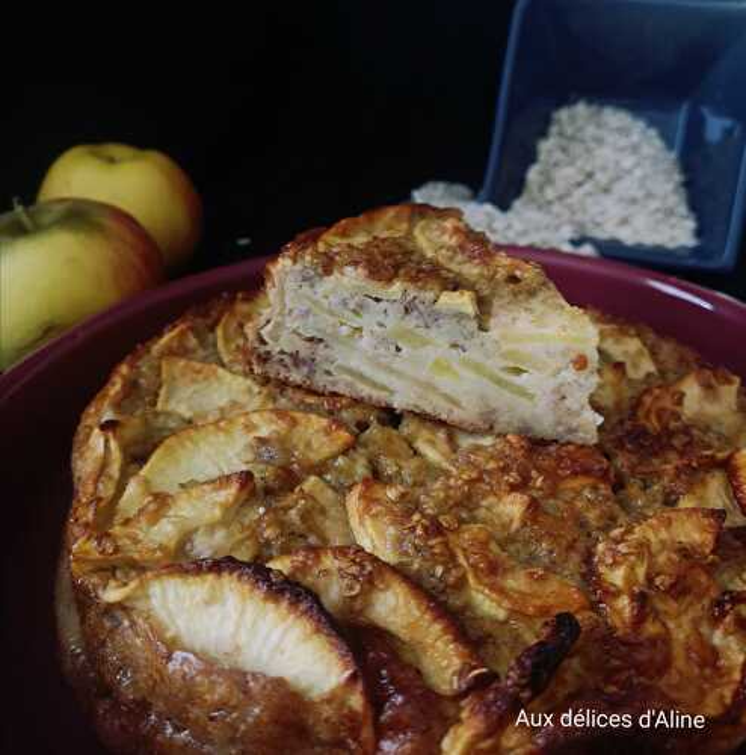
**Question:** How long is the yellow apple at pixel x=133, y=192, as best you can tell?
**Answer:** approx. 6.8 centimetres

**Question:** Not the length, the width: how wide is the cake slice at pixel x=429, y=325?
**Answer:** approx. 5.9 centimetres

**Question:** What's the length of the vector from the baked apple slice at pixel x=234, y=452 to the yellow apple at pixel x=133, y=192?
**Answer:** approx. 26.0 centimetres

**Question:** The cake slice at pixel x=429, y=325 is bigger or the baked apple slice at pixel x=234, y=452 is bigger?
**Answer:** the cake slice

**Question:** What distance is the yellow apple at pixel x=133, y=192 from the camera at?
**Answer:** approx. 64.5 centimetres

